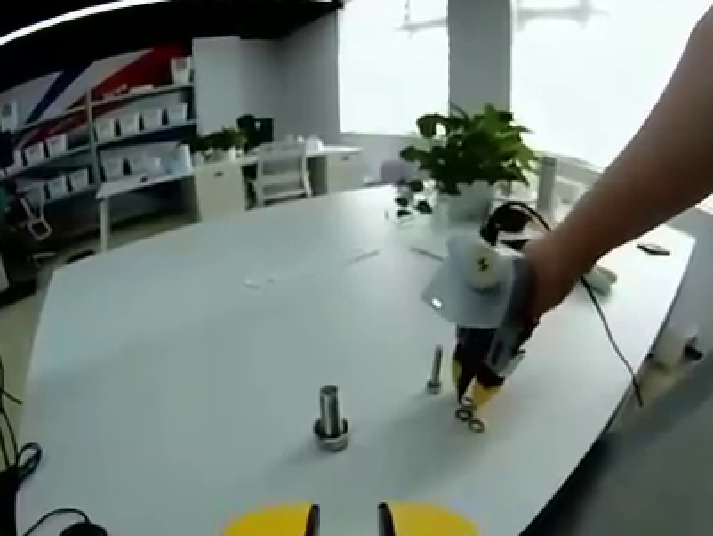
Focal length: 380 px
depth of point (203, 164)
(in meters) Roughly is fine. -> Around 2.1 metres.
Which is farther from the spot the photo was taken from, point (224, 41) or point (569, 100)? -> Point (224, 41).
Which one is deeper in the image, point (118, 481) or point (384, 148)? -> Point (384, 148).
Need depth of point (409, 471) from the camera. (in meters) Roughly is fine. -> Around 0.3 metres.
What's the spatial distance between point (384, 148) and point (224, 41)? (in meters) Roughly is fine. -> Around 2.9 metres.
